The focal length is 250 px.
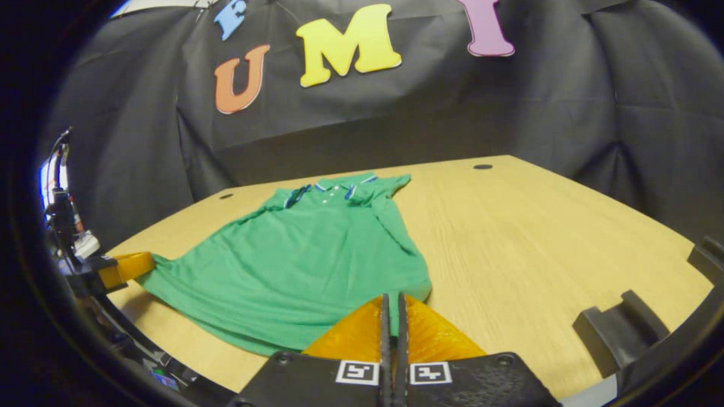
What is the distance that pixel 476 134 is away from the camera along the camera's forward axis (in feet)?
2.135

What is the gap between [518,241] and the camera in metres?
0.255

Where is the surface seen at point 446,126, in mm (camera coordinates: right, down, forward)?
(248, -264, 660)

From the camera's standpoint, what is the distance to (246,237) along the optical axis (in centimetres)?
40.2

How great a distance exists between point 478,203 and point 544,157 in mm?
444

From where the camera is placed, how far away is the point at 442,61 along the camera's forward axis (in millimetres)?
563

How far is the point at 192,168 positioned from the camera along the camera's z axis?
3.114 ft

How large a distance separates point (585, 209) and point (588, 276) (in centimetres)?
18.5

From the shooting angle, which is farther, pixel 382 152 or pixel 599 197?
pixel 382 152

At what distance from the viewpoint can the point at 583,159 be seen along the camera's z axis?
0.498 m

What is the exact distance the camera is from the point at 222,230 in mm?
438

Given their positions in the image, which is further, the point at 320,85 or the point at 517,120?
the point at 320,85

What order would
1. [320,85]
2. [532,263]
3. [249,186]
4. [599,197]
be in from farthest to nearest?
[249,186] → [320,85] → [599,197] → [532,263]

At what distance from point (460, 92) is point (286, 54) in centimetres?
63.3

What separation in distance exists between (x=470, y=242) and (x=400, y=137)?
1.680 feet

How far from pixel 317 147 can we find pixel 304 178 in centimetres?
13.9

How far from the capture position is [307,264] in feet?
1.009

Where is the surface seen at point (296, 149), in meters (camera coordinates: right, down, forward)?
(-0.233, -0.207, 0.798)

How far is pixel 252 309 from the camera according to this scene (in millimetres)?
225

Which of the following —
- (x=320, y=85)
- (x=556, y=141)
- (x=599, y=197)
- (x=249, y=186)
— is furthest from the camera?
(x=249, y=186)

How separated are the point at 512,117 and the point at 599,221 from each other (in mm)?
511

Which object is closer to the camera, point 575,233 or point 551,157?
point 575,233

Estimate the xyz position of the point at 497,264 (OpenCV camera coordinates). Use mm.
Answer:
(147, 79, 230)
